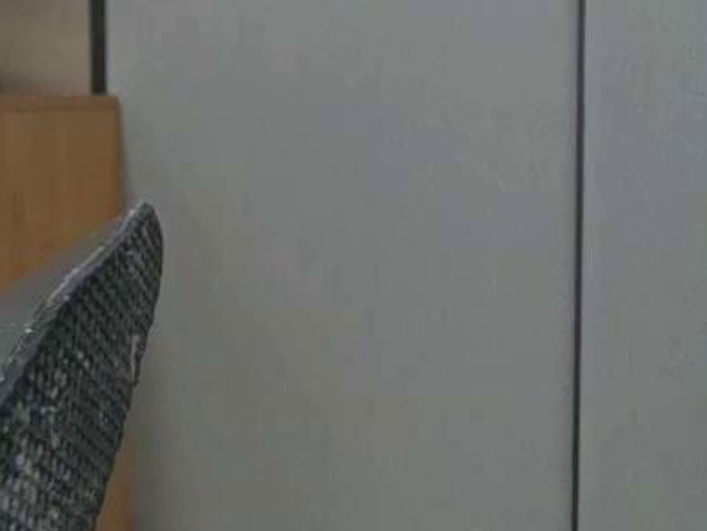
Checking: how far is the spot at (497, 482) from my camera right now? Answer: The depth is 98.1 centimeters.
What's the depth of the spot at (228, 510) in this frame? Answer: It's roughly 109.0 centimeters from the lens.
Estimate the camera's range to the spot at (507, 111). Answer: Maybe 91.7 centimeters.
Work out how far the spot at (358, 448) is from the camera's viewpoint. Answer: Around 102.5 centimeters.
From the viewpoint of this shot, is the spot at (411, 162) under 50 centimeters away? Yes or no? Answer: no
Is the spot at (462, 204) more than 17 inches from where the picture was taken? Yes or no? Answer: yes
